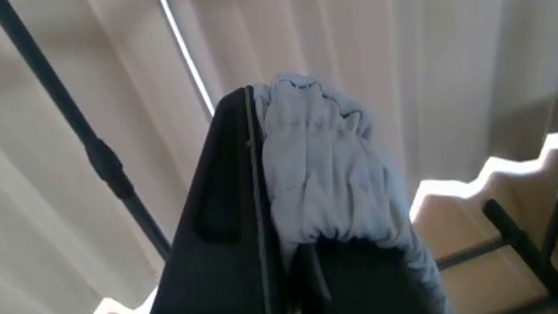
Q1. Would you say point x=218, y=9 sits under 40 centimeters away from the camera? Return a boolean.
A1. False

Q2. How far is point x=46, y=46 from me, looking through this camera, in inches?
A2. About 27.1 inches

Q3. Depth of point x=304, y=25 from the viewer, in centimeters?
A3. About 80.9 centimeters

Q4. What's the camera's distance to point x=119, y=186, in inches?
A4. About 22.5 inches

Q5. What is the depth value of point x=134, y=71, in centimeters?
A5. About 81.4 centimeters

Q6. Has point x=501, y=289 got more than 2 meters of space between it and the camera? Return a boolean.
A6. False

